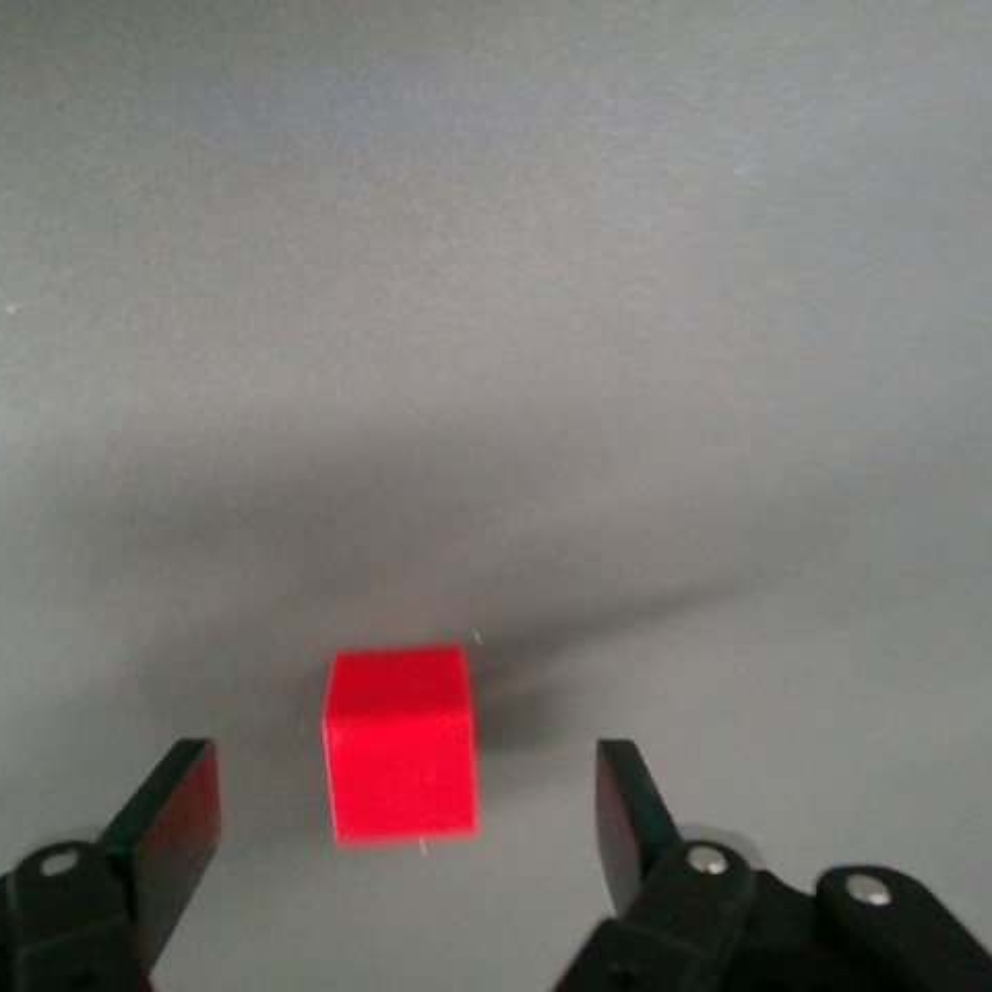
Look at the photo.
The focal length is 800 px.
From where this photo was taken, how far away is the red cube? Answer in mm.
The camera's distance to the red cube comes out to 175 millimeters.

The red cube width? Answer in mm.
The real-world width of the red cube is close to 33 millimeters.

